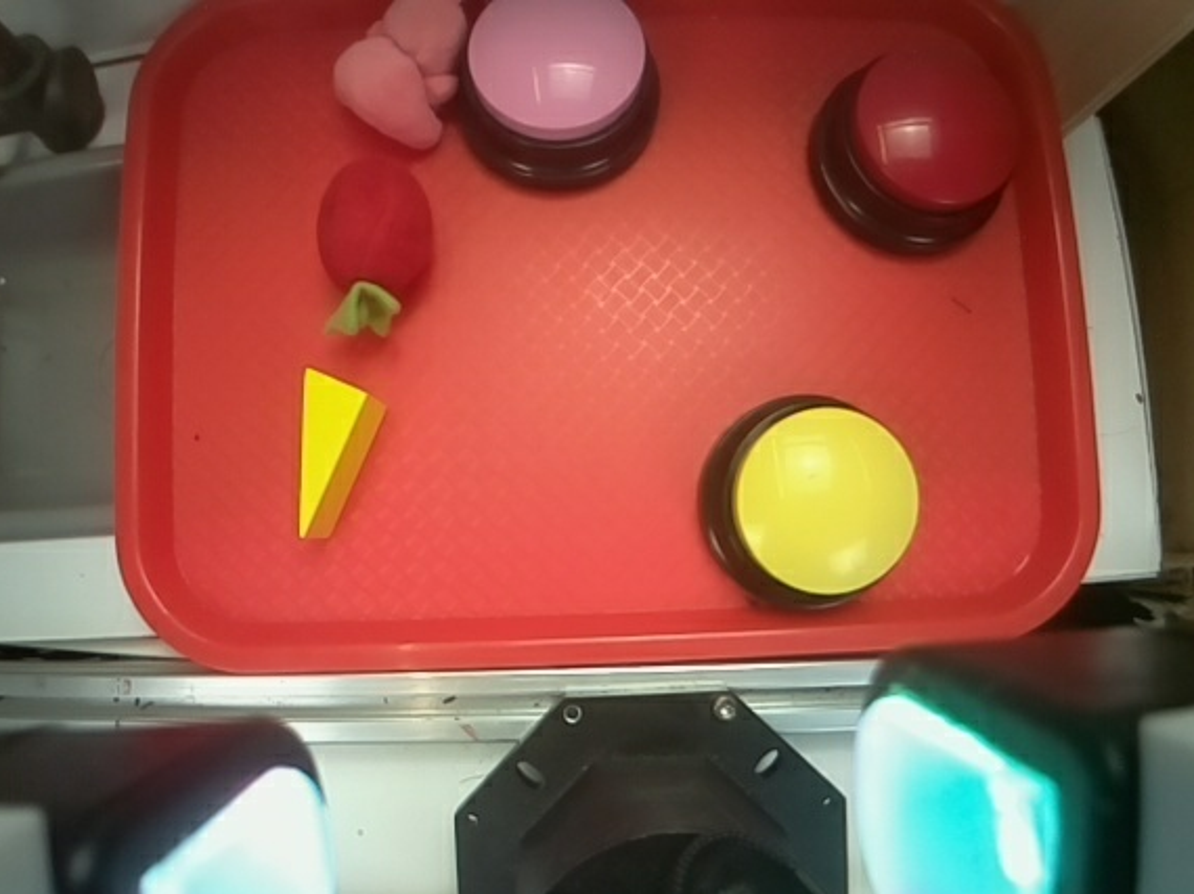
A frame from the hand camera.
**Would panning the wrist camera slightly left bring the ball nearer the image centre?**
yes

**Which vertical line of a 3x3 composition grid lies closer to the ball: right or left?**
left

